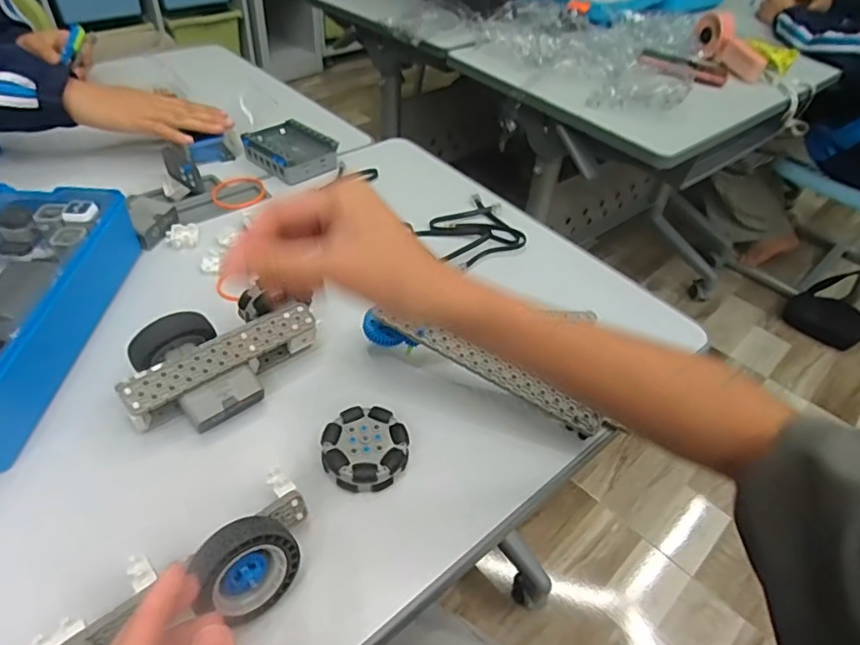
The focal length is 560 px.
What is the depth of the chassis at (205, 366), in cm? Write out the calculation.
Opposite edges: (133, 427), (309, 299)
Actual size ≈ 17.2 cm
Size in pixels = sqrt((309 - 133)^2 + (427 - 299)^2) = 218 px
Depth = focal length * actual size / size in pixels = 560 * 17.2 / 218 = 44.2 cm
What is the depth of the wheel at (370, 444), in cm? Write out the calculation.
Opposite edges: (320, 444), (410, 444)
Actual size ≈ 6.6 cm
Size in pixels = 410 - 320 = 90 px
Depth = focal length * actual size / size in pixels = 560 * 6.6 / 90 = 41.1 cm
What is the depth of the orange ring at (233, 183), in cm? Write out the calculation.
Opposite edges: (211, 200), (266, 187)
Actual size ≈ 6.6 cm
Size in pixels = sqrt((266 - 211)^2 + (200 - 187)^2) = 57 px
Depth = focal length * actual size / size in pixels = 560 * 6.6 / 57 = 64.8 cm
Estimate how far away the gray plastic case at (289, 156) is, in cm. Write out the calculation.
Opposite edges: (243, 145), (338, 145)
Actual size ≈ 12.1 cm
Size in pixels = 338 - 243 = 95 px
Depth = focal length * actual size / size in pixels = 560 * 12.1 / 95 = 71.3 cm
